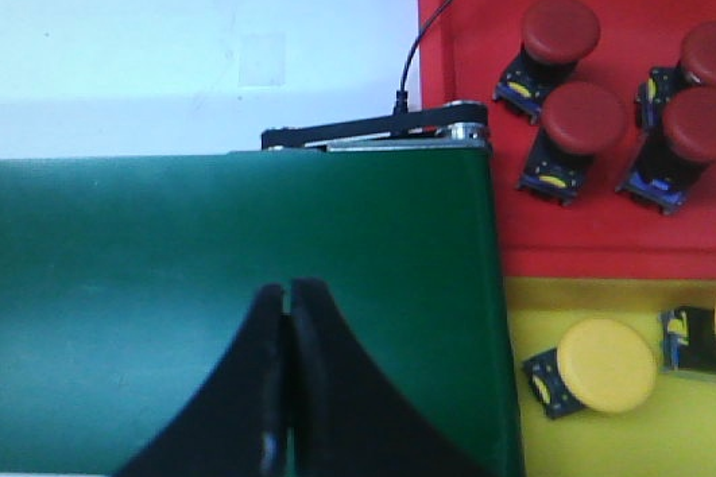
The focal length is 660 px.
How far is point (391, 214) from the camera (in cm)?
30.9
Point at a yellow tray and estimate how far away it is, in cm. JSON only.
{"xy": [664, 445], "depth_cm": 32.0}
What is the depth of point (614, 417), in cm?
32.6
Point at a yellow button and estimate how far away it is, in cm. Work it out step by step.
Position in the image: (607, 367)
Edges: (575, 396), (637, 334)
Span in the image = √((637 − 575)² + (396 − 334)²) = 88 px
Physical span ≈ 3.6 cm
Depth = focal length × physical span / span in the image = 660 × 3.6 / 88 = 27.0 cm
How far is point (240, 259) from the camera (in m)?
0.308
